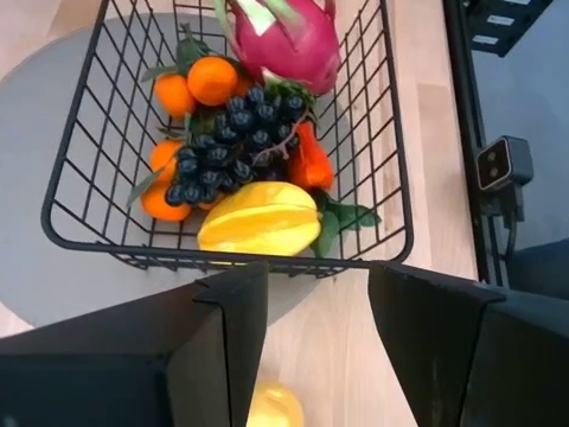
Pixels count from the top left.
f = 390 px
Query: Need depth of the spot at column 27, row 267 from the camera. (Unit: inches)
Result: roughly 13.1in
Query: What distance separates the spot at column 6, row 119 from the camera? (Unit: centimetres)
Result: roughly 38.8cm
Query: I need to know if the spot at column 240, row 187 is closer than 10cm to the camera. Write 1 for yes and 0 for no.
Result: 0
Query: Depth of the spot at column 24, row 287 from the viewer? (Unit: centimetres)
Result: roughly 32.5cm
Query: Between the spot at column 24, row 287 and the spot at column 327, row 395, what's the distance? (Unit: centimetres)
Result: roughly 27.7cm
